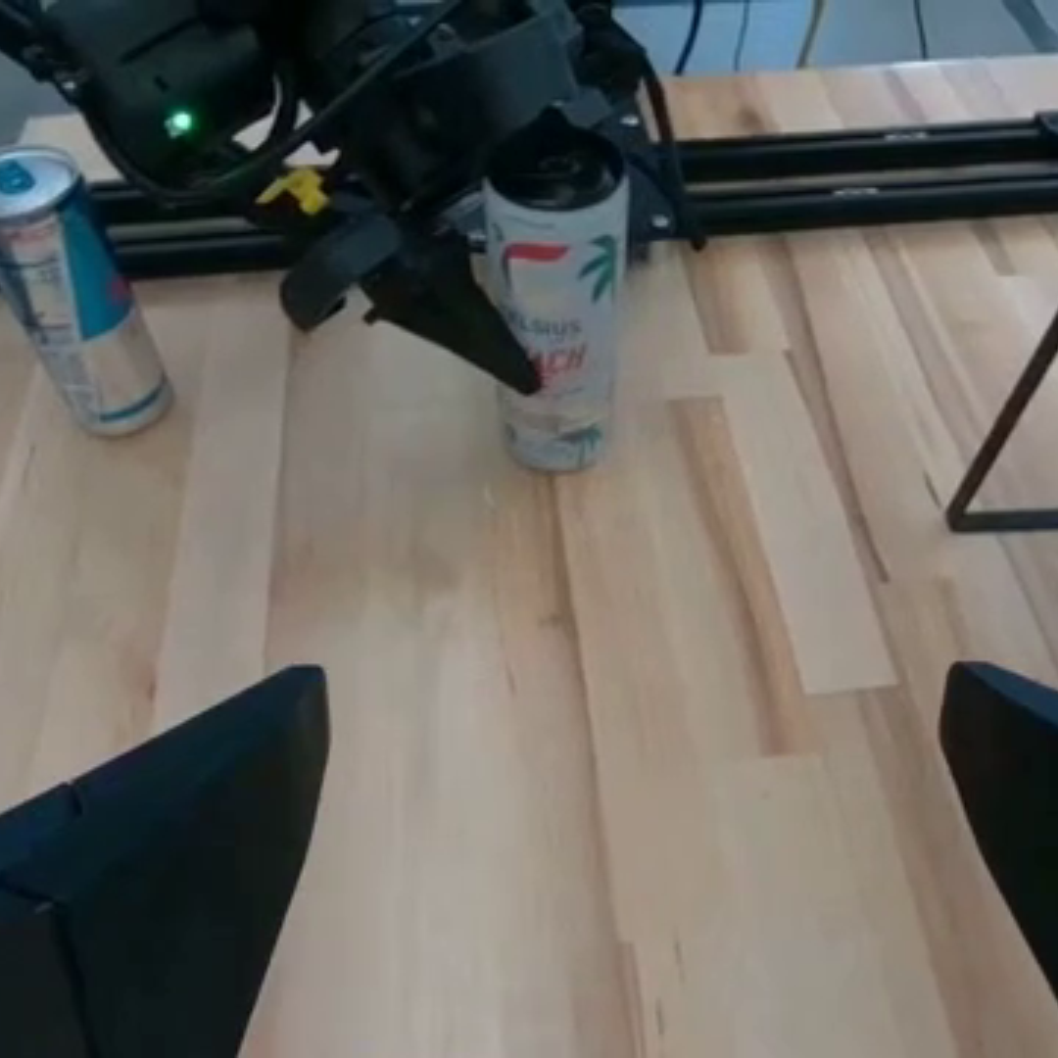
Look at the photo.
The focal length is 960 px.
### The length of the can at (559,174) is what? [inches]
6.4 in

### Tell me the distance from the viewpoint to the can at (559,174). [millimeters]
368 mm

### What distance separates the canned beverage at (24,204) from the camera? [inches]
15.3 in

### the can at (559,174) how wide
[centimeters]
5.4 cm

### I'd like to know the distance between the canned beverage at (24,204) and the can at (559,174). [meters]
0.221 m

